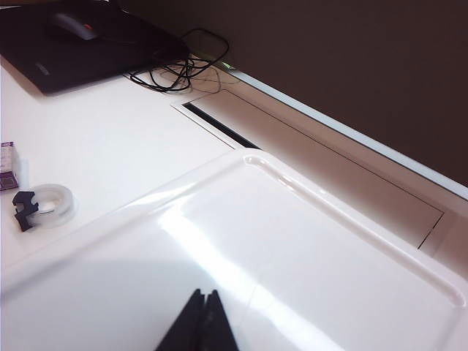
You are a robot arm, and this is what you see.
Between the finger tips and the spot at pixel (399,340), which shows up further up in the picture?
the finger tips
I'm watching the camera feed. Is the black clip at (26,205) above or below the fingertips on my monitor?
above
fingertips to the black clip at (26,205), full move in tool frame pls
19.5 centimetres to the left, 10.9 centimetres down, 18.8 centimetres forward
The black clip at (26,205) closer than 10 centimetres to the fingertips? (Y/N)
N
